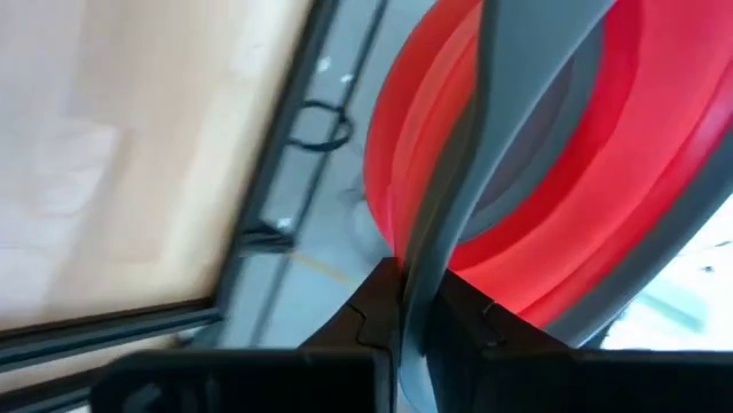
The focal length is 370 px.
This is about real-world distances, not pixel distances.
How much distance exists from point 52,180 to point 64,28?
9.5cm

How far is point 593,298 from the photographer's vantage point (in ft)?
0.65

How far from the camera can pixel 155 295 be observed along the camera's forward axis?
1.096 feet

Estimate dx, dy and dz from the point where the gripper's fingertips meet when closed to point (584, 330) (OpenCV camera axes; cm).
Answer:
(10.2, 4.5, 8.1)

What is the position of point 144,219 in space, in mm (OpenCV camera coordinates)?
(-182, 9, 299)

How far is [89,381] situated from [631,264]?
0.40 meters

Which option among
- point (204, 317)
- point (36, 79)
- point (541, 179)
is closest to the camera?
point (541, 179)

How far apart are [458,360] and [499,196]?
12.9 cm

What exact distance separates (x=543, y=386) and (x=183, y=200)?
336 mm

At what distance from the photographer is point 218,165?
0.34 metres

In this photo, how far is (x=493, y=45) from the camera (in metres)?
0.07

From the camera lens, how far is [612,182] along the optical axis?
0.630 feet

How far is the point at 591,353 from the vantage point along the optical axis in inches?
1.34

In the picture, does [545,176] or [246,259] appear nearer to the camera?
[545,176]

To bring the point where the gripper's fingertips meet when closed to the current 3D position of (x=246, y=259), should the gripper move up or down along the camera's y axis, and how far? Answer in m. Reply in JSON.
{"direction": "down", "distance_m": 0.034}

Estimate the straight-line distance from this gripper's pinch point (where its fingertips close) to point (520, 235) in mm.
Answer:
100

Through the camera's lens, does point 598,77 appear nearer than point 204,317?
Yes

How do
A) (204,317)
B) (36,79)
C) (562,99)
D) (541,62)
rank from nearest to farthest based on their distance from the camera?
(541,62)
(562,99)
(36,79)
(204,317)

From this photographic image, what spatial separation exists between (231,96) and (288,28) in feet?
0.28

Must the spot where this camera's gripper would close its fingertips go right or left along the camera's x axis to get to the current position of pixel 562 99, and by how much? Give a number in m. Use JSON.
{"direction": "right", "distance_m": 0.079}

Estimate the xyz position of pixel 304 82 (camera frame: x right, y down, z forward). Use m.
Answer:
(-0.063, -0.124, 0.362)

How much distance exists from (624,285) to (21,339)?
15.28 inches

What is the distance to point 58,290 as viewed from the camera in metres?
0.27

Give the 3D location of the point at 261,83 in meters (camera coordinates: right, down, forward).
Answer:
(-0.098, -0.115, 0.338)

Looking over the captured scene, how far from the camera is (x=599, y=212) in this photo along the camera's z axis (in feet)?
0.64

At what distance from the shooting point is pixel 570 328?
0.624 ft

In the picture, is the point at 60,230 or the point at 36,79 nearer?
the point at 36,79
